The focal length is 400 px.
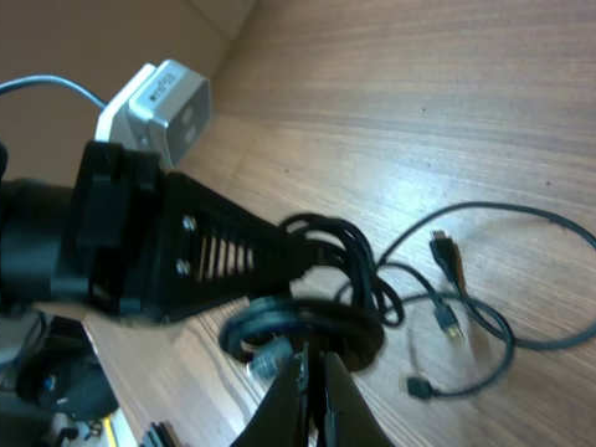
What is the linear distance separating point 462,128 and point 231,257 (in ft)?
1.083

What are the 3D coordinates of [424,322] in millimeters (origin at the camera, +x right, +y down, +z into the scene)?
(119, 93, 375)

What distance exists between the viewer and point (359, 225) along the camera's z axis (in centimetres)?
46.7

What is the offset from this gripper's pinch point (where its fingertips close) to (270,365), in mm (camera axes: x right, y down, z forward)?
(-15, 21, 64)

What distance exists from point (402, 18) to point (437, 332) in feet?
1.387

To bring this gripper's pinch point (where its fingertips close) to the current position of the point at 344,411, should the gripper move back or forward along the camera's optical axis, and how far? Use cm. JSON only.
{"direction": "back", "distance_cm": 3.0}

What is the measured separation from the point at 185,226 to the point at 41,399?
2.319 m

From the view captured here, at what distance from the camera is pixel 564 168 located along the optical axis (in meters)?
0.339

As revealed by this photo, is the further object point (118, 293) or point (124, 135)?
point (124, 135)

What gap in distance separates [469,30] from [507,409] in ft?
1.327

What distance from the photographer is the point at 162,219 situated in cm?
18.0

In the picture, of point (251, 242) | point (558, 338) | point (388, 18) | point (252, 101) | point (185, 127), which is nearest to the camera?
point (251, 242)

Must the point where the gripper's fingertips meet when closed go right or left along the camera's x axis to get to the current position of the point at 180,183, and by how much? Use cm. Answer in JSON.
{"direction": "left", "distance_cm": 5.8}

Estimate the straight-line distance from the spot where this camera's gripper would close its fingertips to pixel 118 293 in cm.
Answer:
10.5

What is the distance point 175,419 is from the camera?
0.560 metres

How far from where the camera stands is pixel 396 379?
373 mm

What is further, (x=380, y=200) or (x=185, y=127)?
(x=380, y=200)

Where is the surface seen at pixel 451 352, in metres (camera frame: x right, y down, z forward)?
(0.136, 0.113, 0.349)

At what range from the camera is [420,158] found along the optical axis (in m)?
0.443

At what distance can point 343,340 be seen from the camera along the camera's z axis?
0.160 metres

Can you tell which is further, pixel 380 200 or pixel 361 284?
pixel 380 200

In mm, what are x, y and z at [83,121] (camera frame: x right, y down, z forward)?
(-396, -190, 759)

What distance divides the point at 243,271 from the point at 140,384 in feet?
1.826

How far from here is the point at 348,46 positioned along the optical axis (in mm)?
600

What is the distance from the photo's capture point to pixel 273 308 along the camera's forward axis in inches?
6.21

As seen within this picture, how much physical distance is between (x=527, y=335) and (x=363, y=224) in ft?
0.673

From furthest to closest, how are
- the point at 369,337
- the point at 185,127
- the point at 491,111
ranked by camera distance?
1. the point at 491,111
2. the point at 185,127
3. the point at 369,337
